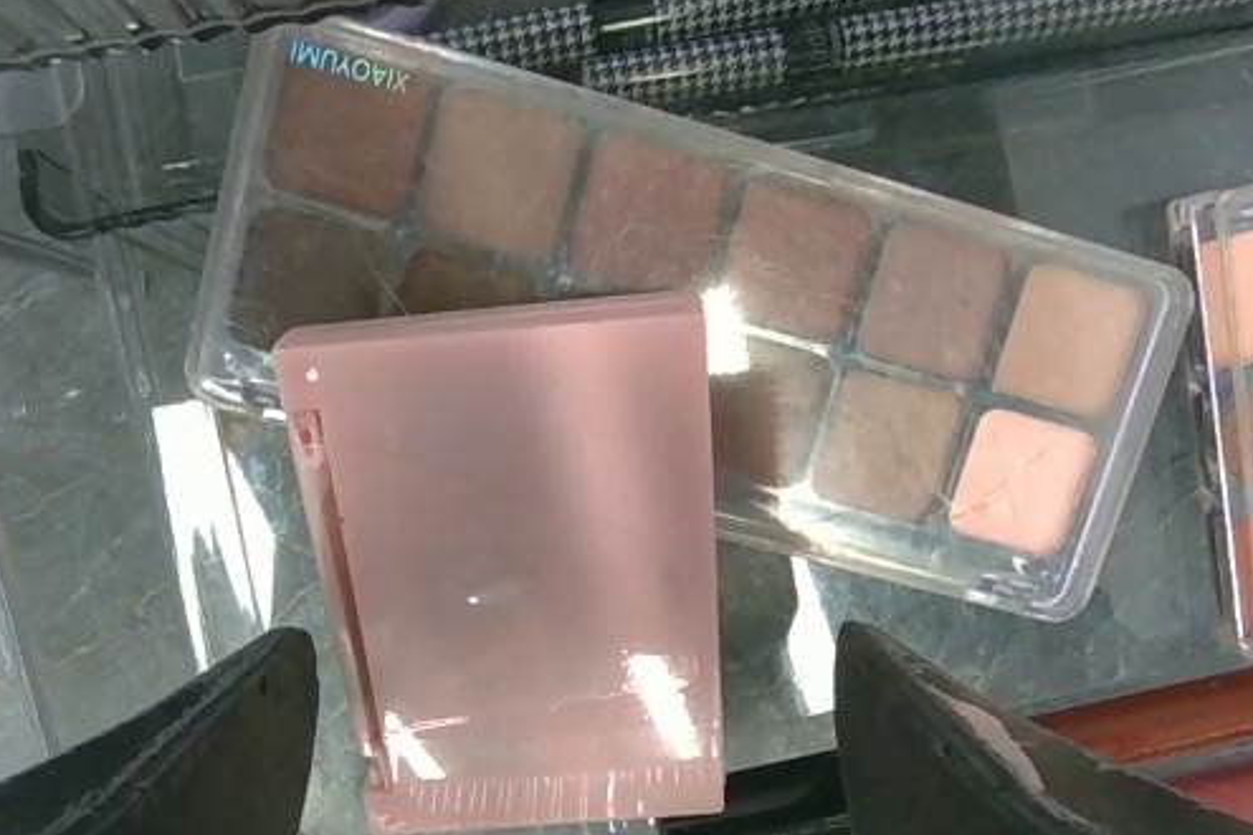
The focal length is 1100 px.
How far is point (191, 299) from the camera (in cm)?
20.6
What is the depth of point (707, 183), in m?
0.145
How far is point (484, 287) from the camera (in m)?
0.146
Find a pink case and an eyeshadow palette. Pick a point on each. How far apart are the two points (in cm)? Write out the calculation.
Pink case: pixel (497, 426), depth ≈ 12.8 cm
Eyeshadow palette: pixel (942, 342), depth ≈ 15.1 cm
Gap in the image plane ≈ 6.1 cm
Depth gap = 15.1 - 12.8 = 2.3 cm
Distance = √(gap in the image plane² + depth gap²) = √(6.1² + 2.3²) = 6.5 cm
